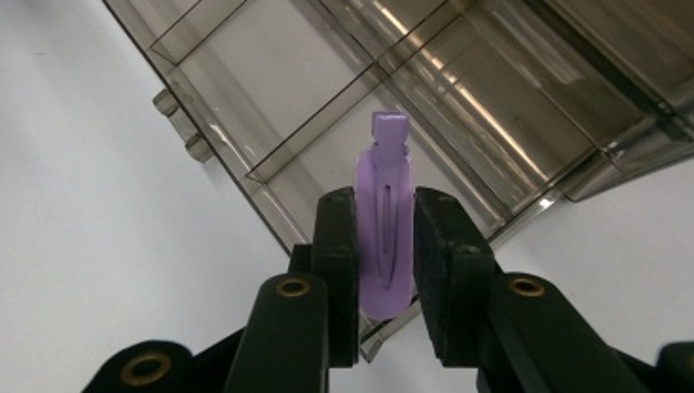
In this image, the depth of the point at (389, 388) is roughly 5.9 inches.
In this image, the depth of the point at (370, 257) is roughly 3.5 inches.
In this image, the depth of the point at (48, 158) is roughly 7.7 inches.
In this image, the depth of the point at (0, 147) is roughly 7.9 inches.
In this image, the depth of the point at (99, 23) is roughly 7.9 inches.
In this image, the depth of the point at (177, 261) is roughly 6.9 inches.
